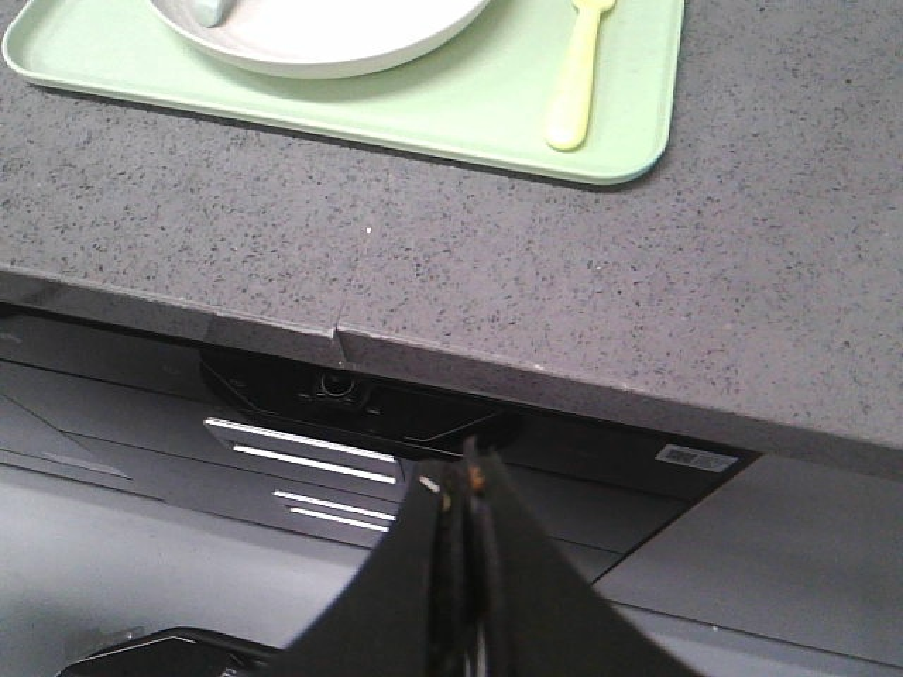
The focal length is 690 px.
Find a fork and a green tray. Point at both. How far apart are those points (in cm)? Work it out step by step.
Fork: pixel (572, 99), depth ≈ 38.3 cm
Green tray: pixel (469, 102), depth ≈ 38.9 cm
Offset in the image plane ≈ 5.6 cm
Depth offset = 38.9 - 38.3 = 0.6 cm
Straight-line distance = √(offset in the image plane² + depth offset²) = √(5.6² + 0.6²) = 5.6 cm
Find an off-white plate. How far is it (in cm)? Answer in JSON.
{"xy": [292, 38], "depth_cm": 41.2}
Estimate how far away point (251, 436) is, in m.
0.602
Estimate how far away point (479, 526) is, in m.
0.090
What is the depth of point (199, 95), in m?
0.393
